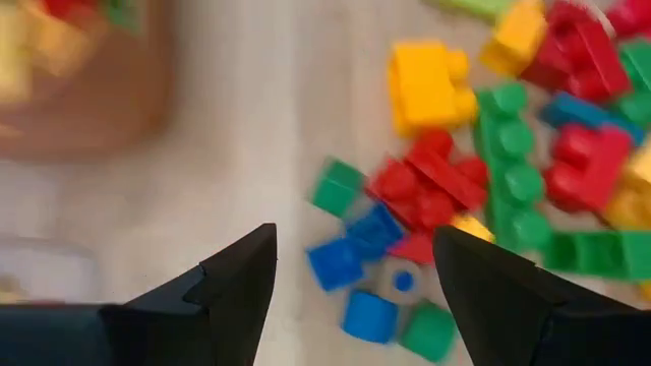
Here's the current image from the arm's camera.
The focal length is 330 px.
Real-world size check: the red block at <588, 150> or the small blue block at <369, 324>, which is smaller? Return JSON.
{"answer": "small blue block"}
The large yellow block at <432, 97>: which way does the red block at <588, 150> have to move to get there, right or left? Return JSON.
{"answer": "left"}
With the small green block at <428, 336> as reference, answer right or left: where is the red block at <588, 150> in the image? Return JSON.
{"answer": "right"}
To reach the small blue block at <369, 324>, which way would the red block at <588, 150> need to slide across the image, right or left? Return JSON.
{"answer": "left"}
